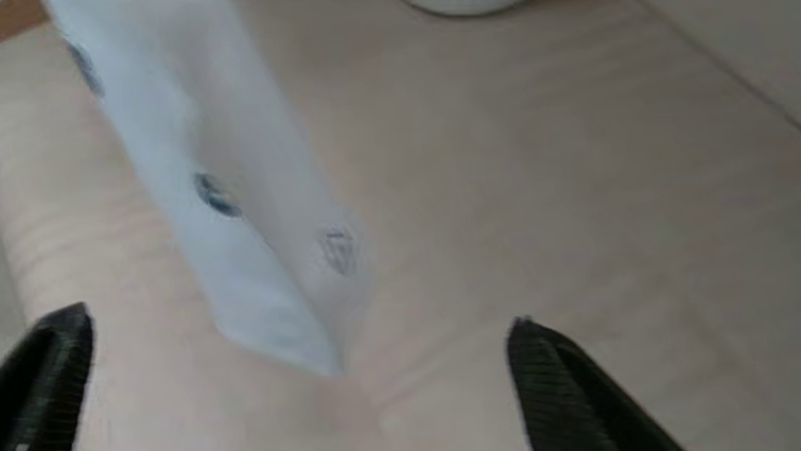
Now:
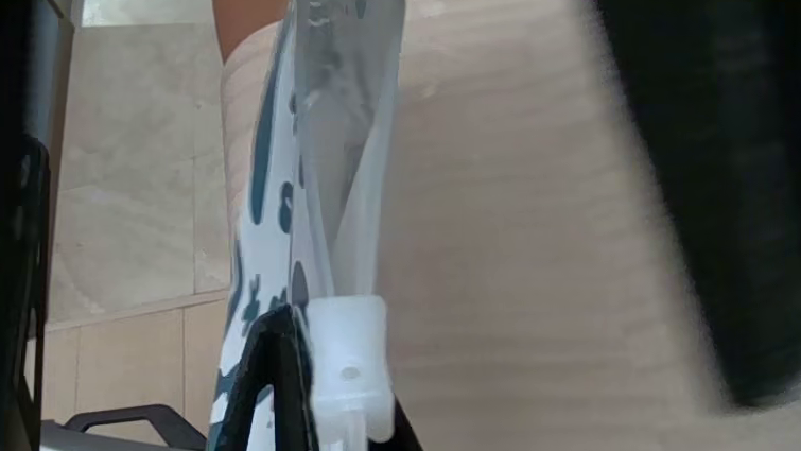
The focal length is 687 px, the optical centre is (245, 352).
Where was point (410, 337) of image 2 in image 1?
[105, 204]
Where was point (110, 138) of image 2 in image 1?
out of view
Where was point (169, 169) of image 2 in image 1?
out of view
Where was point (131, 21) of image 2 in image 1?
out of view
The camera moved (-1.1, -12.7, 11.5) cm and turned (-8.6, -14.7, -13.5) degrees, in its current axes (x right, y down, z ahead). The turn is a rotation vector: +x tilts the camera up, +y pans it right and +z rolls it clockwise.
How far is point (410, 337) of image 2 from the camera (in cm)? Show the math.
Match in image 1: (105, 204)
Lens distortion: small
Corrected for the turn = (105, 204) rotated by (8.6, 14.7, 13.5) degrees = (332, 86)
Shift in y = 86 − 337 = -251 px
Pixels from centre = 86 − 352 = -266 px
Depth = (focal length × move down − pixels from centre × move ahead) / shift = (687 × (-12.7) − (-266) × 11.5) / (-251) = (-8724.9 − (-3059)) / (-251) = -5665.9 / (-251) = 22.6 cm
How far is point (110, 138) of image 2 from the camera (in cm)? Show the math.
Match in image 1: out of view, so can't triangulate
Estimated depth ≈ 156.3 cm
